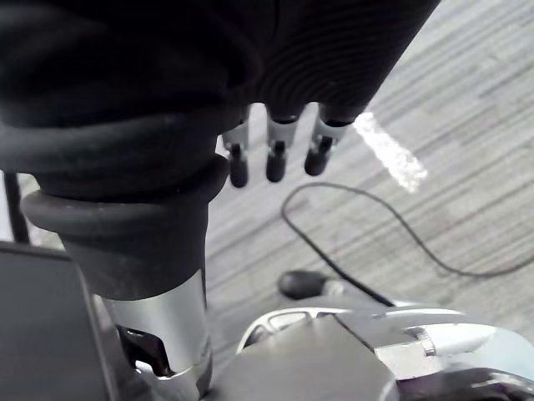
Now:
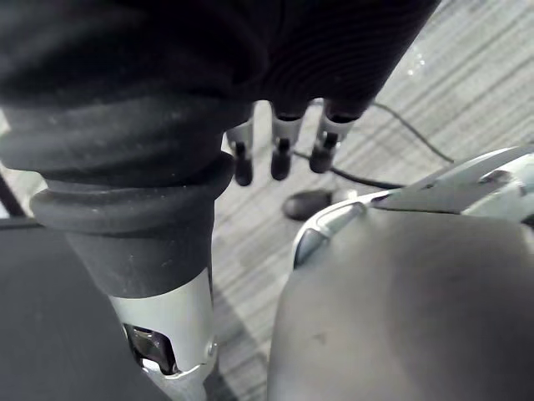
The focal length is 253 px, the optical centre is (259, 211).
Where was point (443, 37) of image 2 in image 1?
[437, 160]
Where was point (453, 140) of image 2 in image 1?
[446, 250]
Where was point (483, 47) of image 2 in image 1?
[473, 174]
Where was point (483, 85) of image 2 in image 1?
[473, 206]
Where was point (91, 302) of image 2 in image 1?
[61, 343]
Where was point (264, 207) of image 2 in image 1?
[259, 279]
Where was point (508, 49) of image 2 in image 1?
[496, 179]
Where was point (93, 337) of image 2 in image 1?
[50, 382]
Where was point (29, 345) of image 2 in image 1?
out of view
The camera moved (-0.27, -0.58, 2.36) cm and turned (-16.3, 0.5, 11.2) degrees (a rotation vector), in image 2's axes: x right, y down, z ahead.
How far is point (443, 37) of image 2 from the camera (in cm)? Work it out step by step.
Match in image 1: (437, 160)
Lens distortion: small
Without the rotation = (437, 160) rotated by (16.3, -0.5, -11.2) degrees = (434, 40)
Shift in x = 434 − 443 = -9 px, too small to triangulate
Depth by eye ≈ 44.5 cm
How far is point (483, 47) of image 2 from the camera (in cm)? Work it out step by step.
Match in image 1: (473, 174)
Lens distortion: small
Without the rotation = (473, 174) rotated by (16.3, -0.5, -11.2) degrees = (474, 49)
Shift in x = 474 − 483 = -9 px, too small to triangulate
Depth by eye ≈ 42.6 cm
